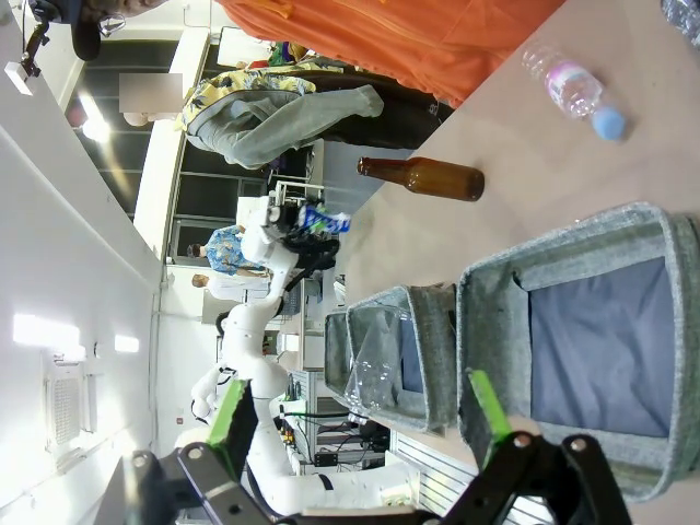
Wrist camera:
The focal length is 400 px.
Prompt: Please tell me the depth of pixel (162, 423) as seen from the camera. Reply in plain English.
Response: Approximately 5.04 metres.

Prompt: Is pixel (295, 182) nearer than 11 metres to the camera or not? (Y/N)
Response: Y

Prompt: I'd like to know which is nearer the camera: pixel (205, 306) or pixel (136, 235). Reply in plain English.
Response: Pixel (136, 235) is closer.

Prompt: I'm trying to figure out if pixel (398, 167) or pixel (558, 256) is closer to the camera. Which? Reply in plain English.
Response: Pixel (558, 256), it seems.

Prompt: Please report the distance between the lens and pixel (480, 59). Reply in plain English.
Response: 0.54 metres, roughly.

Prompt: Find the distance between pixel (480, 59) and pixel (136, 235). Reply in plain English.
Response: Close to 4.72 metres.

